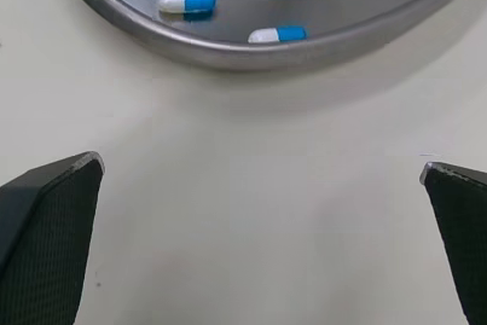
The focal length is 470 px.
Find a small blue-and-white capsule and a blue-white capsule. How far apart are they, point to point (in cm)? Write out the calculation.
Small blue-and-white capsule: at (179, 0), depth ≈ 15.3 cm
Blue-white capsule: at (262, 39), depth ≈ 14.9 cm
Gap across the image ≈ 3.0 cm
Depth gap = 15.3 - 14.9 = 0.4 cm
Total distance = √(gap across the image² + depth gap²) = √(3.0² + 0.4²) = 3.0 cm
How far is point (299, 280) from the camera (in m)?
0.13
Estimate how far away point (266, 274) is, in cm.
12.9
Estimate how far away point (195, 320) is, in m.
0.12
